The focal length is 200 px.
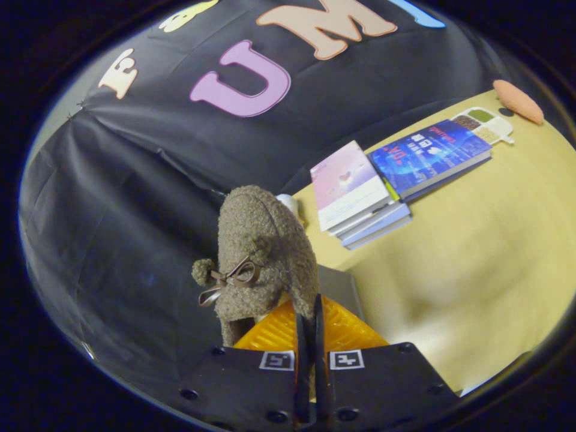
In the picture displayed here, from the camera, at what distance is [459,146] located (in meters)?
0.286

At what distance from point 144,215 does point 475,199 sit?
39.13 inches

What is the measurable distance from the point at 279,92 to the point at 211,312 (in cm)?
93.5

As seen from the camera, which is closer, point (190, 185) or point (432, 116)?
point (432, 116)

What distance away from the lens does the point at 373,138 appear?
2.261ft

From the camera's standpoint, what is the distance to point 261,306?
107 millimetres

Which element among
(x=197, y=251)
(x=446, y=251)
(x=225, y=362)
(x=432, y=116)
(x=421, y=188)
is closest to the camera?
(x=225, y=362)

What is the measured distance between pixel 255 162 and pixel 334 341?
845mm

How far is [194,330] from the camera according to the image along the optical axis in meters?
0.521

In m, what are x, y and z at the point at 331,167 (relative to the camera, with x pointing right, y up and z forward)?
(0.116, 0.152, 0.513)

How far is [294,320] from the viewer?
9.6 centimetres

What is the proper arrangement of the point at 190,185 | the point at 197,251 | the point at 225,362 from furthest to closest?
the point at 190,185
the point at 197,251
the point at 225,362

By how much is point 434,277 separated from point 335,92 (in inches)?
27.13

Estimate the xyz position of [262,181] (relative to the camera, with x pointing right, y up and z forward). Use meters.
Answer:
(-0.123, 0.187, 0.915)

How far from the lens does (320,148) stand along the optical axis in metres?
0.759

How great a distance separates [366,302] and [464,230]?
0.258 m

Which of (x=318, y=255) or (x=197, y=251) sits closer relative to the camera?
(x=318, y=255)

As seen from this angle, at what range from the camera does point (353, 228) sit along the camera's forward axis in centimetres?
40.2

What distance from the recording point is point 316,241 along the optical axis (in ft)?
1.803

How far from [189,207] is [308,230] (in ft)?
1.800

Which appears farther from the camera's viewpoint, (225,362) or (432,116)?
(432,116)

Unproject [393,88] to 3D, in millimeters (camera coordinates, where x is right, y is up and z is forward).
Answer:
(353, 535, 483)

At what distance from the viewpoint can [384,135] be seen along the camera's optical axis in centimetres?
66.8
